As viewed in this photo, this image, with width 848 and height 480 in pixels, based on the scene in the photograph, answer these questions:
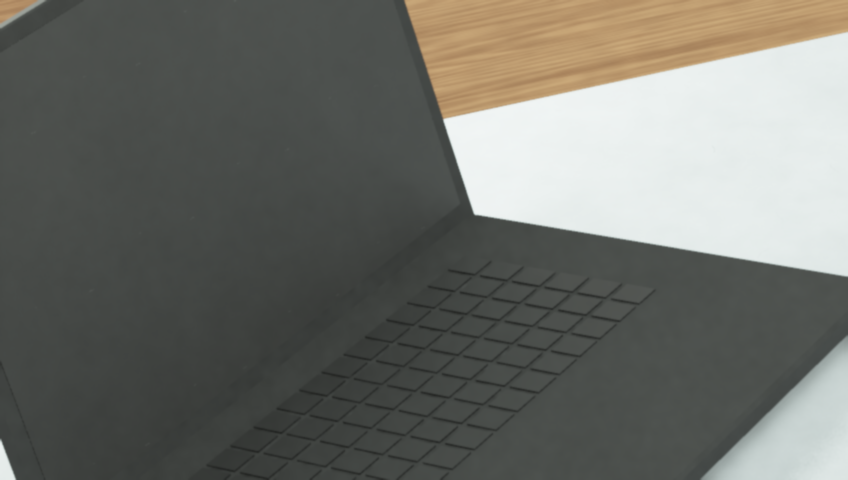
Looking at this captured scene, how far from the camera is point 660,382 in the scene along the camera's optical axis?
67.06 inches

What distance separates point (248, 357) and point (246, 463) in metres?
0.08

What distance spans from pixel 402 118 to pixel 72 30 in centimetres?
24.3

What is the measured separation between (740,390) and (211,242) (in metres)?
0.26

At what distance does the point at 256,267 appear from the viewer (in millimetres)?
1755

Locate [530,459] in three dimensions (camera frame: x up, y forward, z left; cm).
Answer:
(-9.9, 165.3, -4.8)

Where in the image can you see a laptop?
[335, 273]

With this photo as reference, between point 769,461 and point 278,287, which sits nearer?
point 769,461

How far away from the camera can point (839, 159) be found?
1.93m

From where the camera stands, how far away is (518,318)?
1778 mm

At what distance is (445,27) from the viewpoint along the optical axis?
456.4cm

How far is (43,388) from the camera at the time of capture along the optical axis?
163.5cm

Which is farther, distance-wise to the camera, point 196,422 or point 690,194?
point 690,194

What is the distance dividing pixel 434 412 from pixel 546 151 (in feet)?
1.02

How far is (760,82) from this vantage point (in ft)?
6.66

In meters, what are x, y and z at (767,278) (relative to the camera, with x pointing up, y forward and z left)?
(-0.019, 1.786, -0.168)

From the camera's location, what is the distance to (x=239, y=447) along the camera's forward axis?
1.69 m

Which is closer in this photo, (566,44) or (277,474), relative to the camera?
(277,474)
